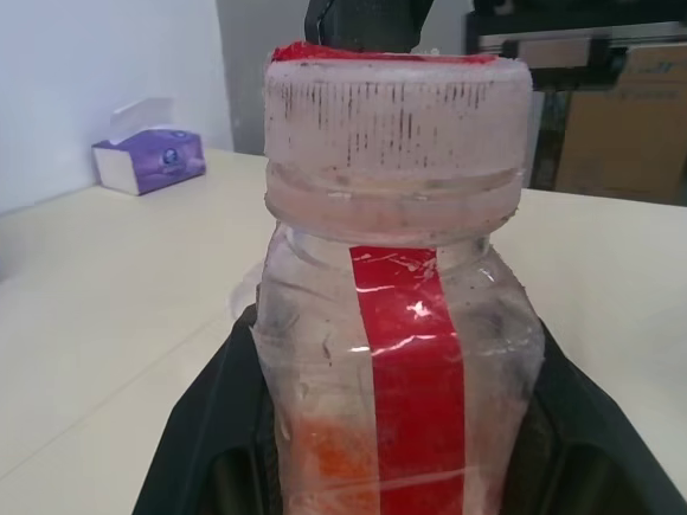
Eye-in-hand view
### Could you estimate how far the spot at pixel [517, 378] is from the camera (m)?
The depth is 0.062 meters.

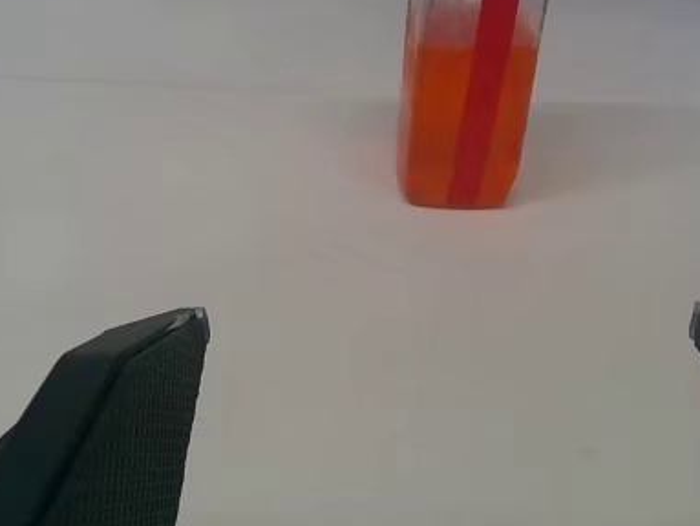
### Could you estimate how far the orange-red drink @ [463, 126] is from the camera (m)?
The depth is 0.245 meters.

